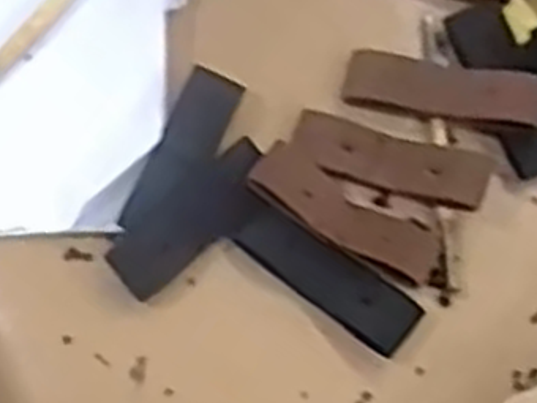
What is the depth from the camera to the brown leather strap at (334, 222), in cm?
36.1
